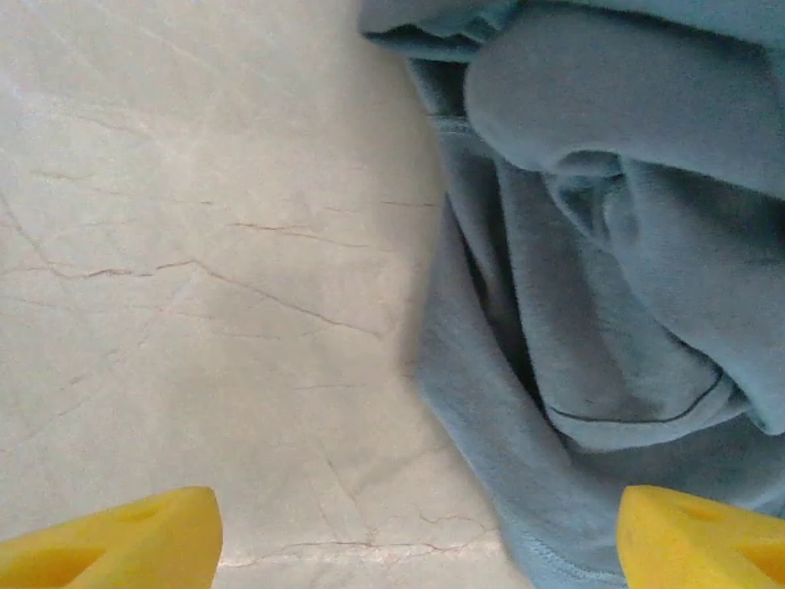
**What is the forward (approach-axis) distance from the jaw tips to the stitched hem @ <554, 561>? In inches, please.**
1.8

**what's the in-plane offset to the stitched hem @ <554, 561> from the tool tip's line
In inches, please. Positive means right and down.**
(1.7, 2.8)

